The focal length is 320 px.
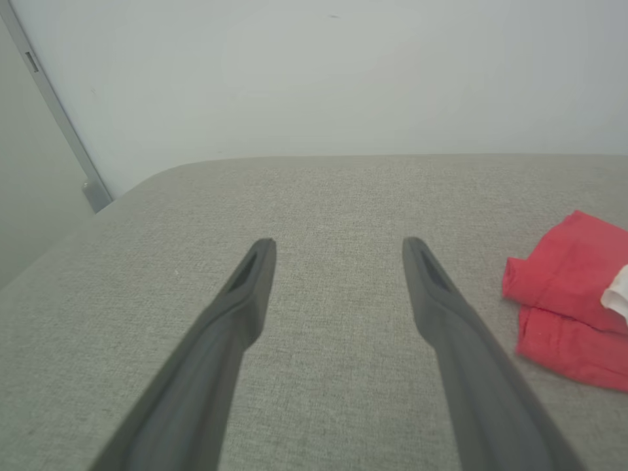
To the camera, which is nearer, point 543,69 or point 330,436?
point 330,436

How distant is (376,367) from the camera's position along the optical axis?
0.182 meters

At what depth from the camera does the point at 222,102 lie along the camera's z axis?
2.094 ft

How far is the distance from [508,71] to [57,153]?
0.918 m

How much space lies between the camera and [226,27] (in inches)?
21.74

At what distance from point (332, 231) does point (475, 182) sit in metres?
0.171

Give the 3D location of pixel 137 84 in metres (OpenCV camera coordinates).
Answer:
(-0.354, -0.303, 0.659)

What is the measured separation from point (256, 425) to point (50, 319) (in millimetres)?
202

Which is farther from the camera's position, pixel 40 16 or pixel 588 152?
pixel 40 16

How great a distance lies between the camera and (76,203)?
78.6cm

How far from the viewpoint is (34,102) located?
26.36 inches

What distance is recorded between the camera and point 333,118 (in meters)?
0.604

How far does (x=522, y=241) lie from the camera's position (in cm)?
23.7

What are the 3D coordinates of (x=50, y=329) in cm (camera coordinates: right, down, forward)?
(-19.8, 7.1, 25.6)

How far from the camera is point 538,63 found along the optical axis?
0.463 meters

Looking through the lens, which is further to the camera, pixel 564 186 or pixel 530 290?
pixel 564 186

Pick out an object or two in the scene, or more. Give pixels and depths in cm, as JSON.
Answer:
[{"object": "garment", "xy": [588, 295], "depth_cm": 16.4}]

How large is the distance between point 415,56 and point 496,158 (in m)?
0.246
